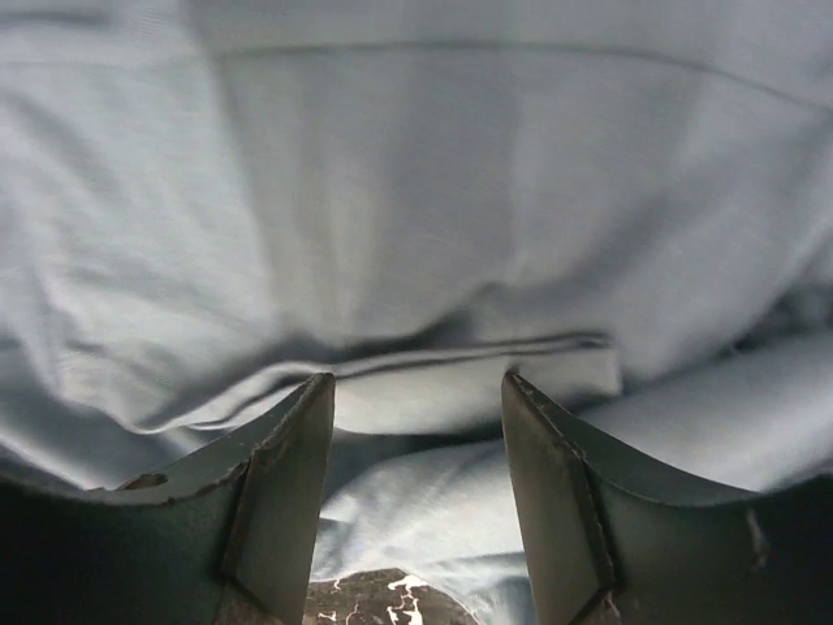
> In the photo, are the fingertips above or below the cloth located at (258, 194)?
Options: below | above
below
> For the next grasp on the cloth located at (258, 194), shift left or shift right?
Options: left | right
left
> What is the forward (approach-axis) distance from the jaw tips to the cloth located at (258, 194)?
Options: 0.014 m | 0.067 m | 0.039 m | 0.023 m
0.039 m
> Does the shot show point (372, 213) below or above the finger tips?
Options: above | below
above
